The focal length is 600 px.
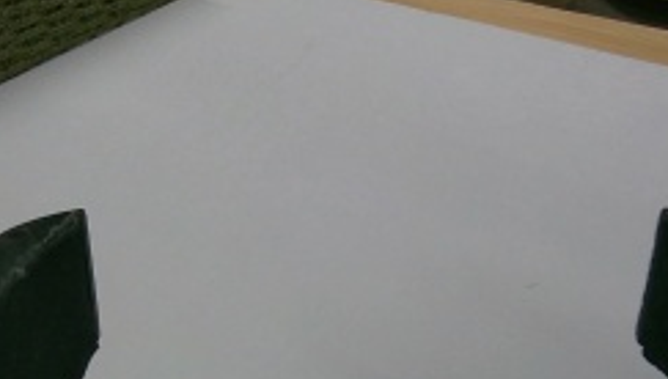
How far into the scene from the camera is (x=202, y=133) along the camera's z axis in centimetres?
37.5

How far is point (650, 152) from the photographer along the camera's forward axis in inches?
12.85

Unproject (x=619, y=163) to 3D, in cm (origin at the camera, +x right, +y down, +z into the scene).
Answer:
(15.1, -1.4, 32.1)

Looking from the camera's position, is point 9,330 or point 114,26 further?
point 114,26

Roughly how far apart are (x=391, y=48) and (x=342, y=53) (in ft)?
0.120

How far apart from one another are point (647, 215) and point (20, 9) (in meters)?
0.440

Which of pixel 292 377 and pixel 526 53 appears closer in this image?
pixel 292 377

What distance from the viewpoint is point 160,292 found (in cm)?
27.5

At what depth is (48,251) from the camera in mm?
75

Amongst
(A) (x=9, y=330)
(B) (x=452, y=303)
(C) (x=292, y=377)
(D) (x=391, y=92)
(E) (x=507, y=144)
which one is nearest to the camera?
(A) (x=9, y=330)

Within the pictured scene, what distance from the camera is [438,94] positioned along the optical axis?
15.25 inches

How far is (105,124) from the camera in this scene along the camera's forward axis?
15.44 inches

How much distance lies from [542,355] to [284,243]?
0.127 meters

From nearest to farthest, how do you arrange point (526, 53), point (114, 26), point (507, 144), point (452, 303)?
point (452, 303)
point (507, 144)
point (526, 53)
point (114, 26)

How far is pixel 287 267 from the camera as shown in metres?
0.281

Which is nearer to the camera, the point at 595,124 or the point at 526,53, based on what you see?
the point at 595,124

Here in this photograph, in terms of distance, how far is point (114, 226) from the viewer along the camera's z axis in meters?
0.313

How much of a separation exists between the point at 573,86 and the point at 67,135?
12.87 inches

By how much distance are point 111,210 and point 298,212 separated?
0.342 feet

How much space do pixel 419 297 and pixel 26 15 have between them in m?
0.375

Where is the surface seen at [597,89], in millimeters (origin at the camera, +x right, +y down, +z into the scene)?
(164, -62, 377)

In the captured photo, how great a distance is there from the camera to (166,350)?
0.250 metres

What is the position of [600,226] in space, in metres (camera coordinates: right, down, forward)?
(0.126, 0.018, 0.287)
